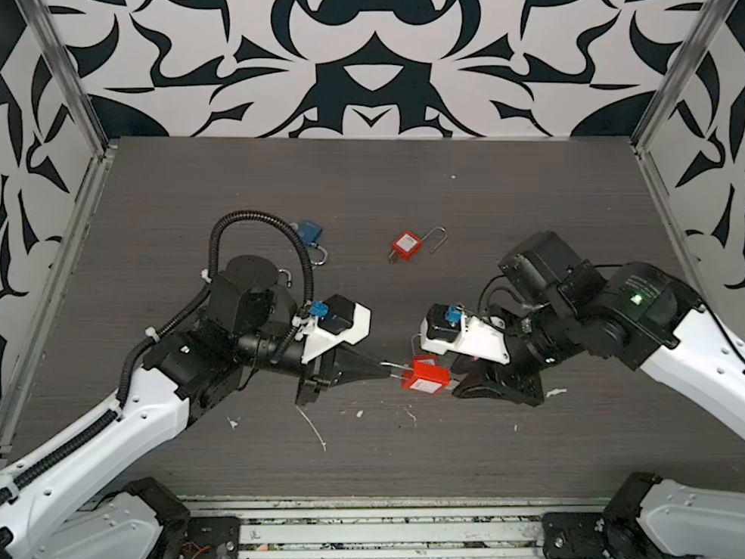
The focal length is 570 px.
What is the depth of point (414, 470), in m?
0.825
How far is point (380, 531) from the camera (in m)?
0.775
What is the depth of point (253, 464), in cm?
83.8
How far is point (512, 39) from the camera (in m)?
1.110
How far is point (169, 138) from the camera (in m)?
1.278
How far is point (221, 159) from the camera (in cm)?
122.8
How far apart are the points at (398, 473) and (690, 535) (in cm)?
36.4
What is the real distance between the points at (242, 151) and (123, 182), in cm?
26.7
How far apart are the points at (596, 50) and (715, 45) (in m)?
0.208
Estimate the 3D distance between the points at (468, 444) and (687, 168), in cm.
71.5
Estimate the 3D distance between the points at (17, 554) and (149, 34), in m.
0.900
